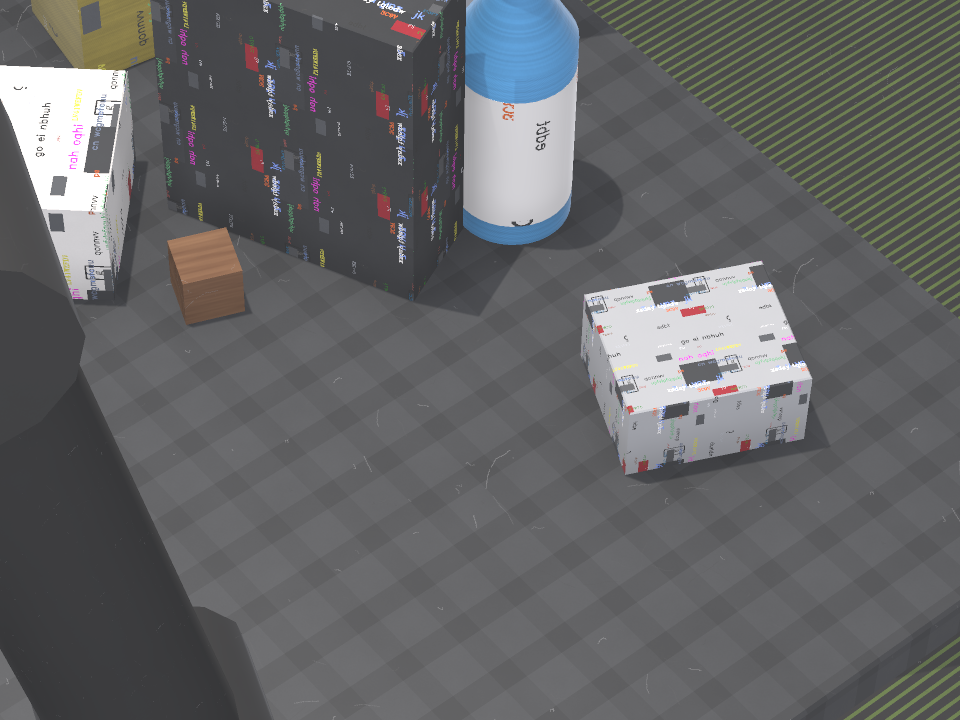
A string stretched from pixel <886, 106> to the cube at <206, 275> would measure one hundred thirty-one centimetres.
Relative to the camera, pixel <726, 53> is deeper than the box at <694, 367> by one hundred thirty centimetres.
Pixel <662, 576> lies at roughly one hundred sixty-nine centimetres from the camera.
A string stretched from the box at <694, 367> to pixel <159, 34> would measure thirty-three centimetres.
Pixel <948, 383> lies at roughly one hundred seventy-seven centimetres from the camera.
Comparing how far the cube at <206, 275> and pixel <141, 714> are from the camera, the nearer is pixel <141, 714>.
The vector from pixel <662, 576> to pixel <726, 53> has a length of one hundred thirty-eight centimetres.
